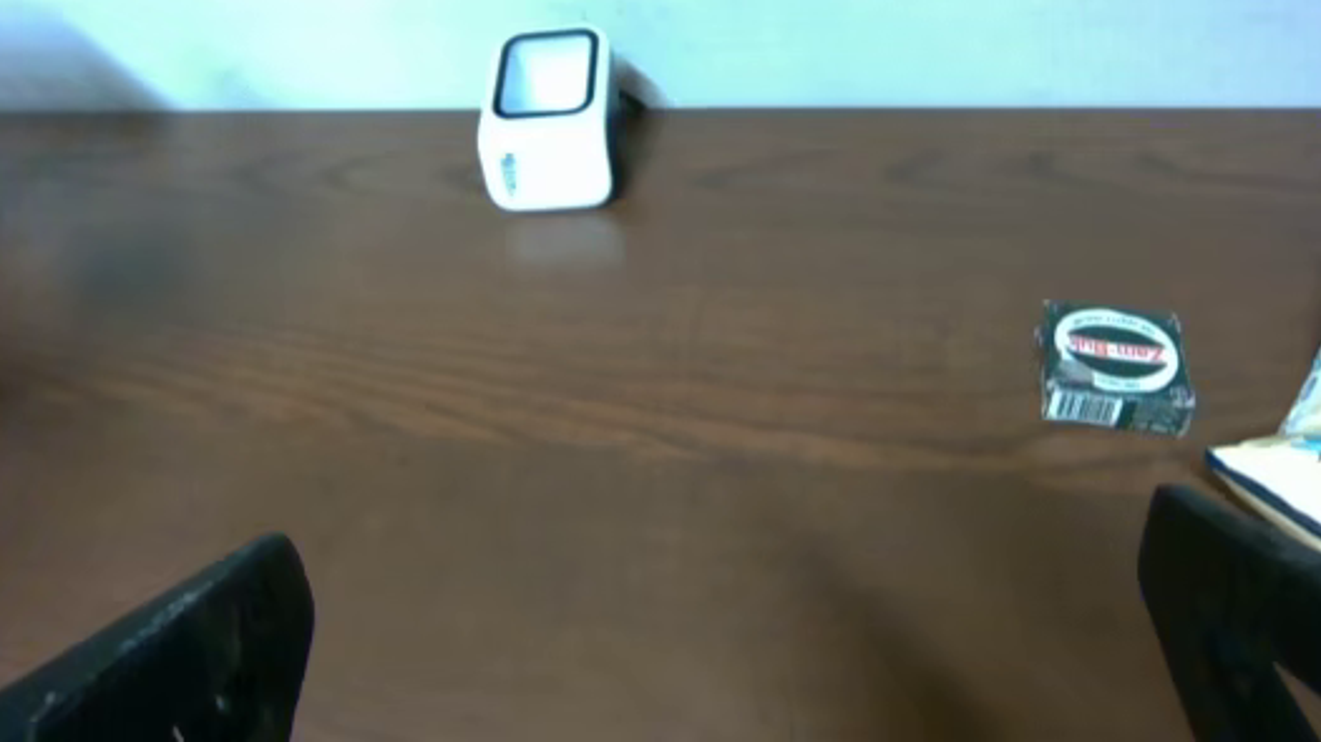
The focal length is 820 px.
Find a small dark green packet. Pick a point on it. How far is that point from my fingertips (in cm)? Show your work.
Where the fingertips would meet: pixel (698, 585), depth ~ 9.5 cm
Small dark green packet: pixel (1118, 386), depth ~ 37.7 cm
Ahead = object depth - fingertip depth = 37.7 - 9.5 = 28.2 cm
Right of the fingertips ~ 19.4 cm
Down from the fingertips ~ 1.2 cm
Total distance = sqrt(ahead**2 + right**2 + down**2) = sqrt(28.2**2 + 19.4**2 + 1.2**2) = 34.2 cm
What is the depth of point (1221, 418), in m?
0.385
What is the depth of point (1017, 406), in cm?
40.3
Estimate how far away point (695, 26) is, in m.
0.609
